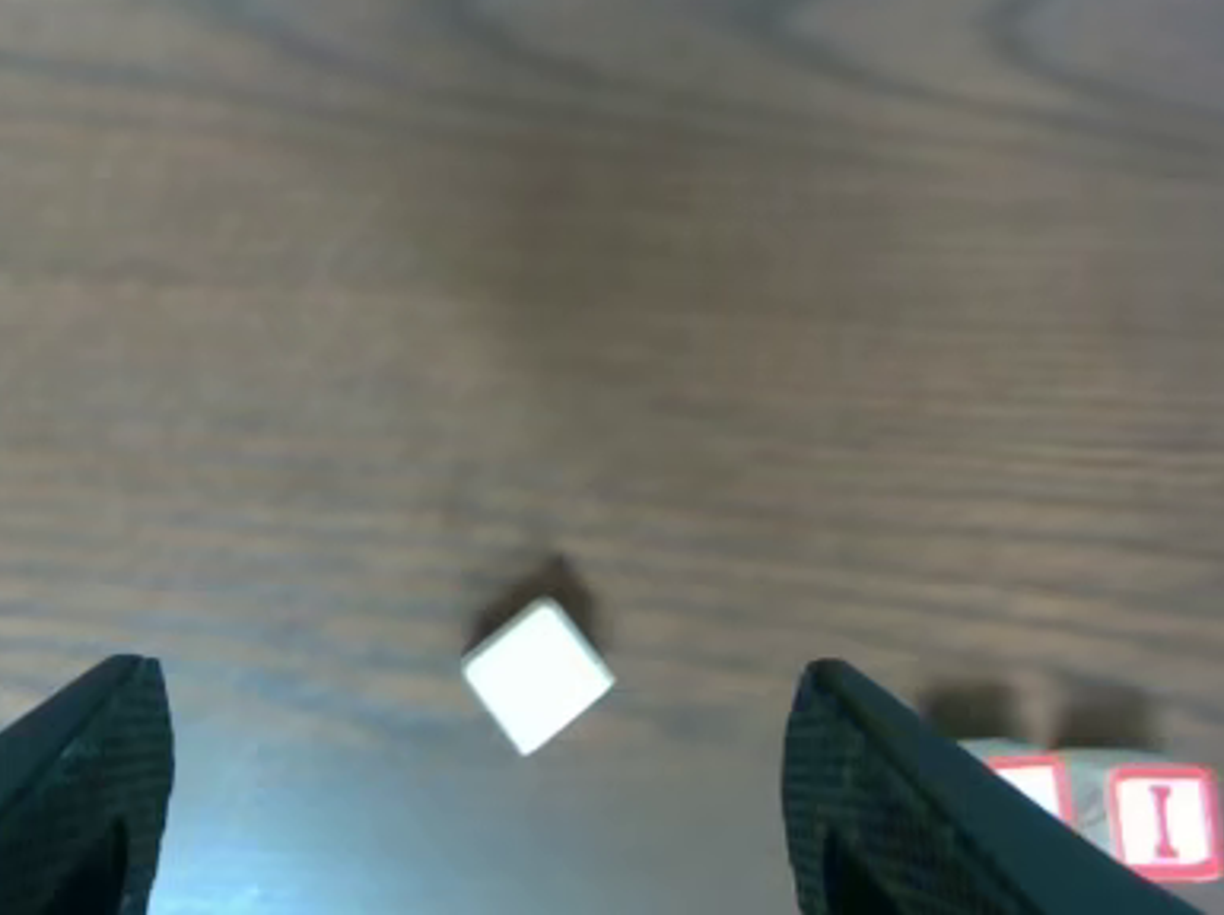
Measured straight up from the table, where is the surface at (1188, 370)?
about 0.0 in
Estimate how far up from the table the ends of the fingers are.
about 9.2 in
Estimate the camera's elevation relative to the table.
about 13.1 in
